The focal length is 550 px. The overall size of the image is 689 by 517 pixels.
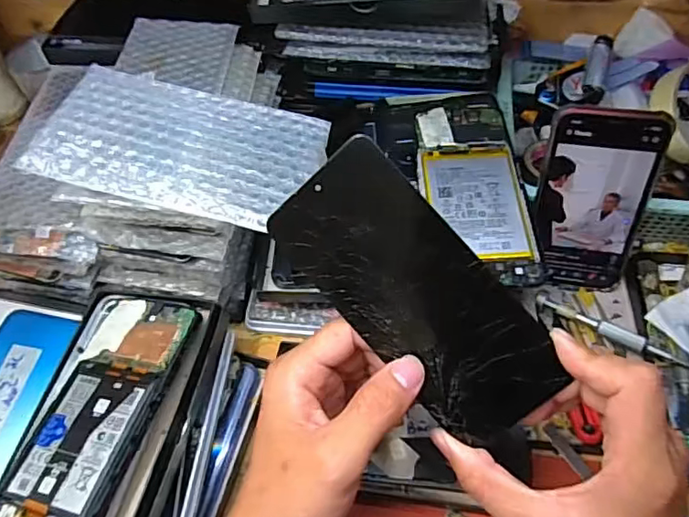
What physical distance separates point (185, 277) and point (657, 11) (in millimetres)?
455

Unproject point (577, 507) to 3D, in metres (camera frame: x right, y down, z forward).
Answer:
(0.108, 0.115, 0.262)

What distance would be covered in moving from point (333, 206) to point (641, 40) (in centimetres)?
38.0

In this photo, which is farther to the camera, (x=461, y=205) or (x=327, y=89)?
(x=327, y=89)

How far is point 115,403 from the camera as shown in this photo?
34.8 centimetres

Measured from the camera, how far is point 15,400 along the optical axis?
393mm

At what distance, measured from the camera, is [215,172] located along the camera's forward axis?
0.336 meters

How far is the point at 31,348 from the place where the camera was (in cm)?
41.4

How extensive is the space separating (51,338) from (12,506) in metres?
0.131

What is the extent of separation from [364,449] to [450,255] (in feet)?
0.331

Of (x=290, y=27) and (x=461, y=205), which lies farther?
(x=290, y=27)

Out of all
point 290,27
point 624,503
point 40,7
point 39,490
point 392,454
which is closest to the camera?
point 624,503

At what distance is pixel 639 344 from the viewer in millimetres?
394

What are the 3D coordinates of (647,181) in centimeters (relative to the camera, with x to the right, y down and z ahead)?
(21.3, -5.5, 38.2)

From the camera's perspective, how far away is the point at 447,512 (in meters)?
0.357

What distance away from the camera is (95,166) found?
1.084 ft

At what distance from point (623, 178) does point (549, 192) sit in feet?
0.163

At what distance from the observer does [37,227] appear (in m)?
0.379

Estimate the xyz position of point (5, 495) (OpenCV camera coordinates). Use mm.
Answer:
(-197, 137, 328)

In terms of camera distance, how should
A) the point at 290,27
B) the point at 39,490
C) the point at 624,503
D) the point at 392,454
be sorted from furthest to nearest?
1. the point at 290,27
2. the point at 392,454
3. the point at 39,490
4. the point at 624,503

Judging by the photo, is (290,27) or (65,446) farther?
(290,27)

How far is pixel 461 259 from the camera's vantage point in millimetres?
274

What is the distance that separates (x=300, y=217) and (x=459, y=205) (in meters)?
0.150
